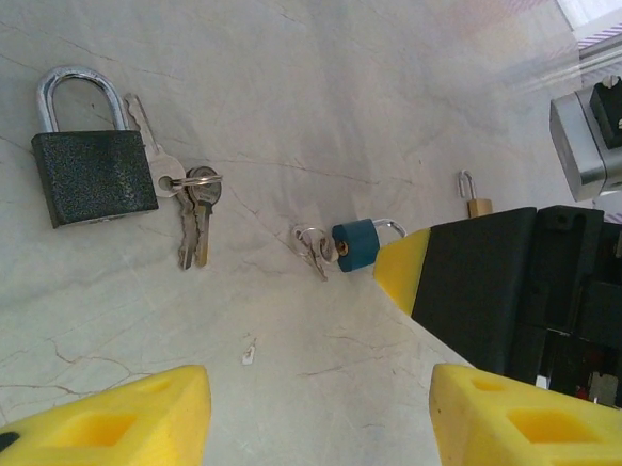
How far are the spot at pixel x=288, y=60 and the spot at pixel x=305, y=114 from each other? (Unit: centimeters)

My estimate is 2.8 centimeters.

Can you see whether the spot at pixel x=288, y=60 or the spot at pixel x=482, y=335 is farther from the camera?

Probably the spot at pixel x=288, y=60.

How far is the spot at pixel x=482, y=335 away from the spot at pixel x=268, y=101? (Unit: centimeters)

That's roughly 13.8 centimeters.

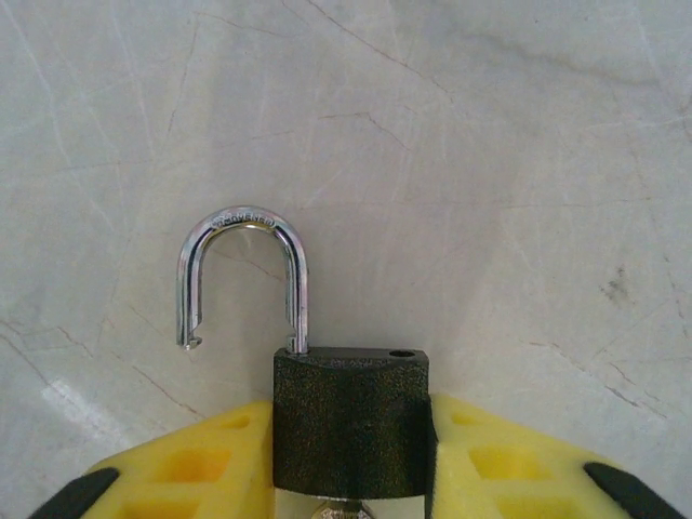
How far are the spot at pixel x=146, y=454 and the spot at pixel x=508, y=396 from each other? (Unit: centimeters)

My estimate is 7.8 centimeters.

Can you see whether the spot at pixel x=146, y=454 or the spot at pixel x=569, y=32 is farther from the camera?

Probably the spot at pixel x=569, y=32.

How far is the spot at pixel x=494, y=439 away from the spot at pixel x=569, y=32? (Unit: centimeters)

That's roughly 9.3 centimeters.

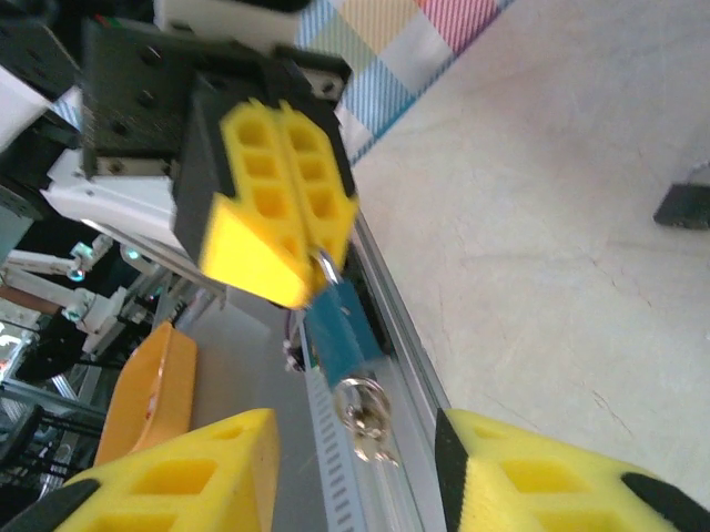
How far are the spot at pixel x=492, y=44 and the spot at pixel x=521, y=401 from each other? (Unit: centimeters)

My estimate is 48.7 centimeters.

Can you see whether the spot at pixel x=342, y=39 or the spot at pixel x=521, y=401 is farther from the camera?

Probably the spot at pixel x=342, y=39.

How far is the spot at pixel x=424, y=88 away from the spot at pixel x=237, y=151? (Unit: centimeters)

That's roughly 64.0 centimeters.

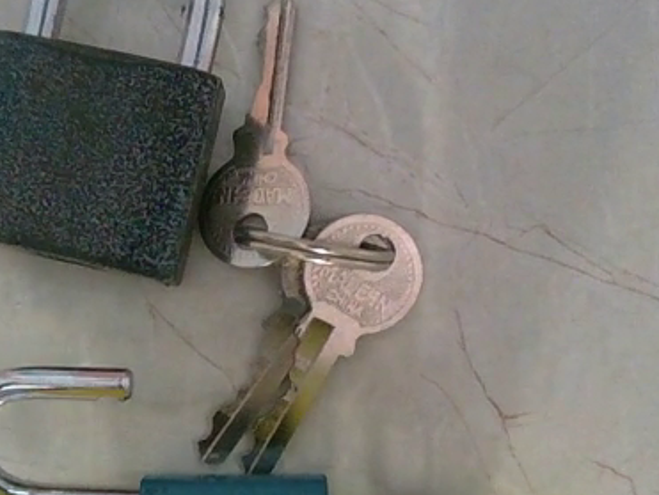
How far are the spot at pixel x=610, y=455 and the spot at pixel x=302, y=293 from each other? (Unit: centimeters)

My estimate is 4.8 centimeters.

How far is the spot at pixel x=251, y=359 away from the spot at pixel x=127, y=322? (Unit: centimeters)

That's roughly 1.9 centimeters.

